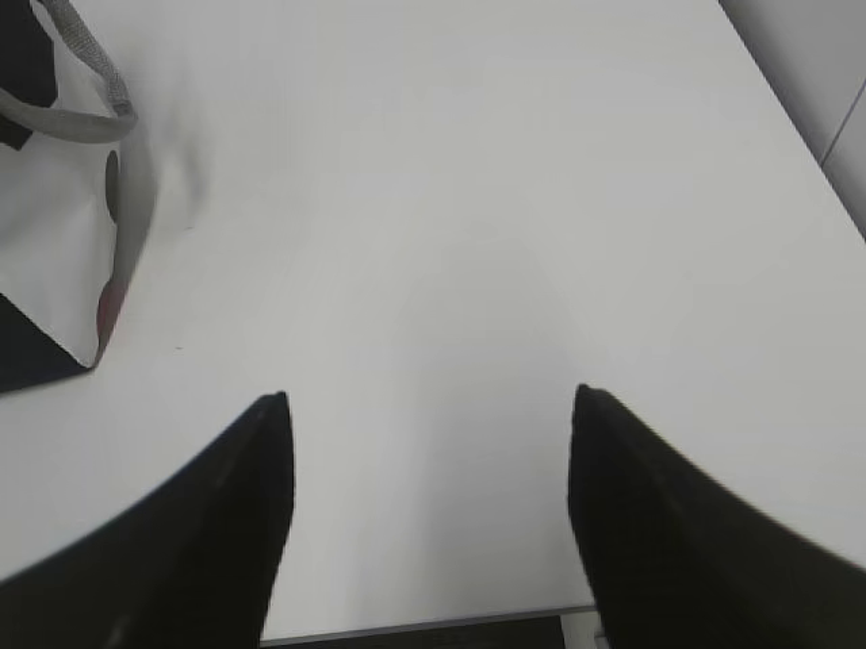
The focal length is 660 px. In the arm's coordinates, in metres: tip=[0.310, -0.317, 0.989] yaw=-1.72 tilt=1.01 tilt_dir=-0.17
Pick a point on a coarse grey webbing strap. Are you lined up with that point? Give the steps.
Coarse grey webbing strap: at (64, 125)
Spot straight below the gripper: (410, 622)
Gap right in the picture ≈ -0.182 m
Gap up in the picture ≈ 0.229 m
Picture right, in the arm's axes = (cos(yaw), sin(yaw)) = (cos(-1.72), sin(-1.72)) = (-0.149, -0.989)
Picture up, in the arm's axes = (-sin(yaw), cos(yaw)) = (0.989, -0.149)
Move = gap right × picture right + gap up × picture up = -0.182 × (-0.149, -0.989) + 0.229 × (0.989, -0.149) = (0.254, 0.146) m
New position = tip + move = (0.310, -0.317) + (0.254, 0.146) = (0.564, -0.171) m
Length of the move = √(0.254² + 0.146²) = 0.293 m
Lined up (within 0.02 m)? 0.293 ≥ 0.02, so no
